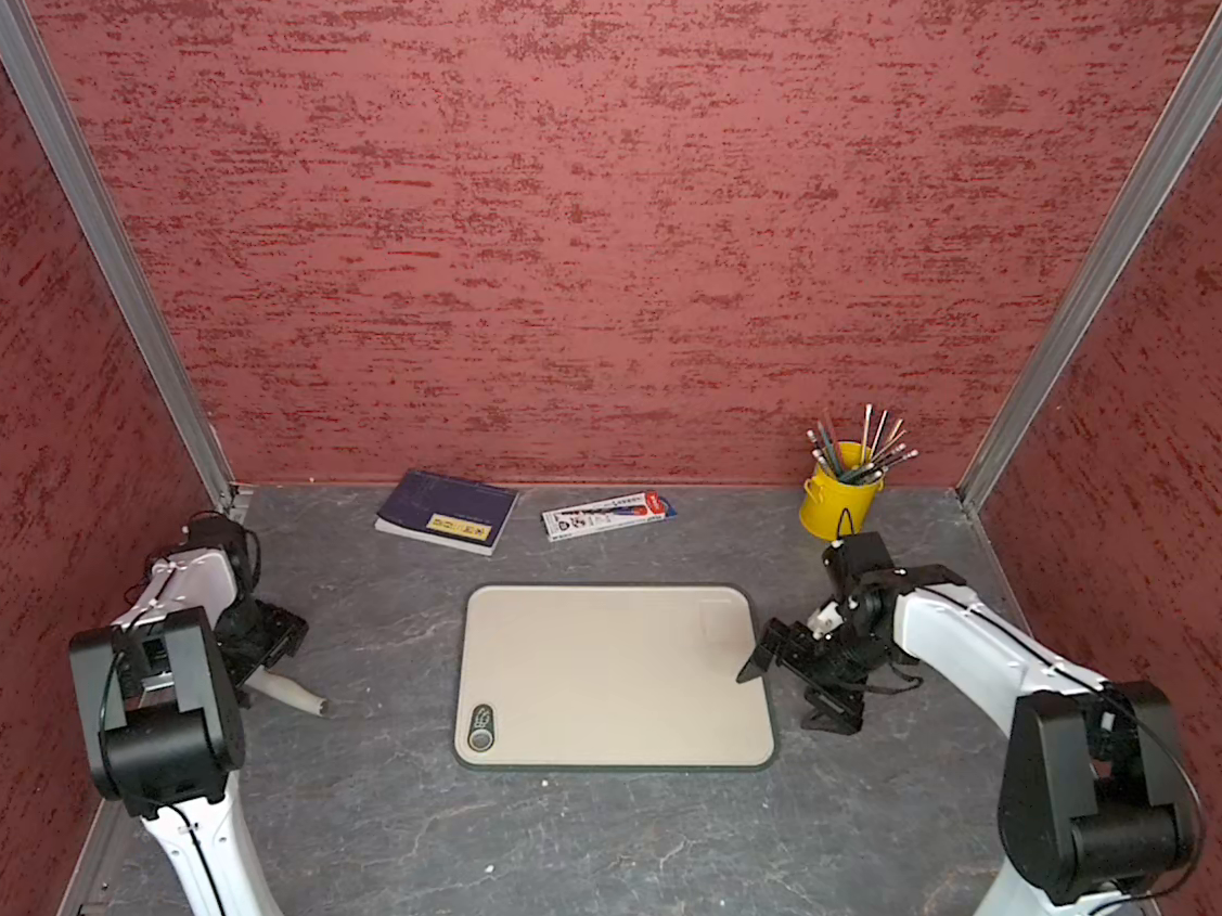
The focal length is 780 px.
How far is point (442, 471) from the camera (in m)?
1.256
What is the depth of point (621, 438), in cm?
120.3
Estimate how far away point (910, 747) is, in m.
0.963
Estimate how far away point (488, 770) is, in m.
0.937
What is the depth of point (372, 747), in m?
0.954
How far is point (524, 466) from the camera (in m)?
1.245
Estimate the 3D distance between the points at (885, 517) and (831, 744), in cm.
41.0
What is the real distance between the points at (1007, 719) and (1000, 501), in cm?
78.3
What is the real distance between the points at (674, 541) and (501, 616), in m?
0.288
